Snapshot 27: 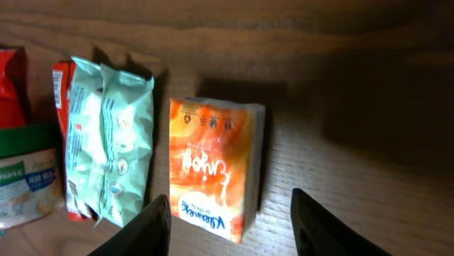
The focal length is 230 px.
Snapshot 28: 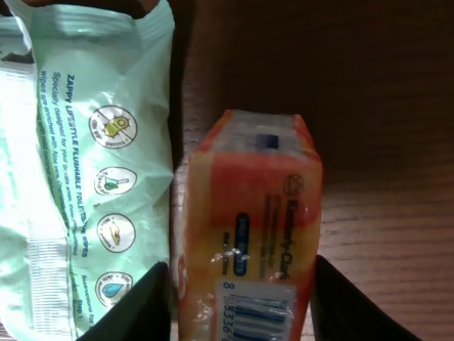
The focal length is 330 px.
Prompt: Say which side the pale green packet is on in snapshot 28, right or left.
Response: Left.

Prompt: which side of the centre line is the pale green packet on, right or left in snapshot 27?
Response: Left.

